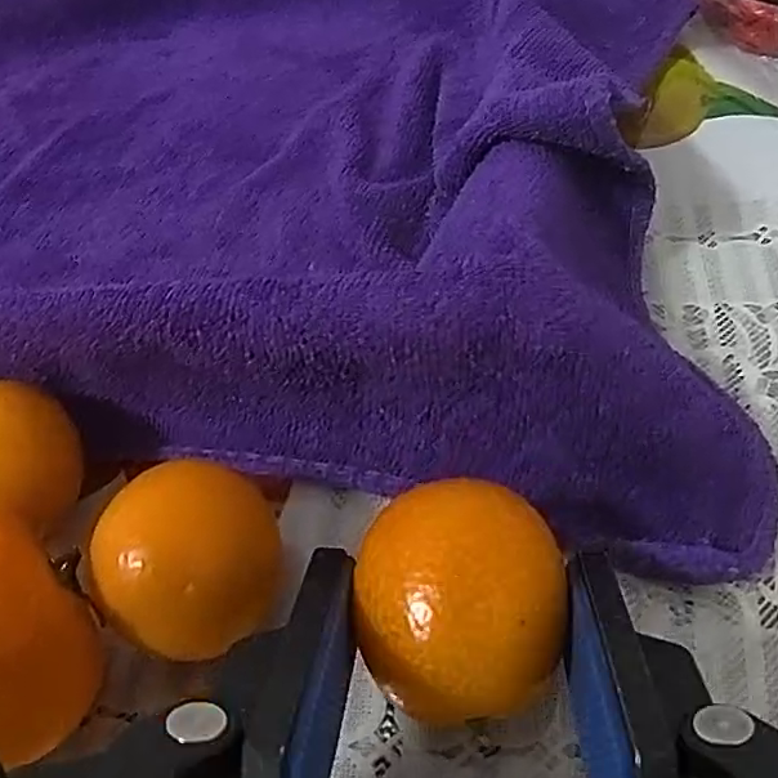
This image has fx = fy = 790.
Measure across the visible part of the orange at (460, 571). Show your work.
True size ≈ 3.6 cm
Endpoints: (460, 479), (460, 728)
Size in pixels = 728 − 479 = 249 px
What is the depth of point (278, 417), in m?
0.137
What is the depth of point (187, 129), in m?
0.231
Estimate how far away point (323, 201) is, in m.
0.194
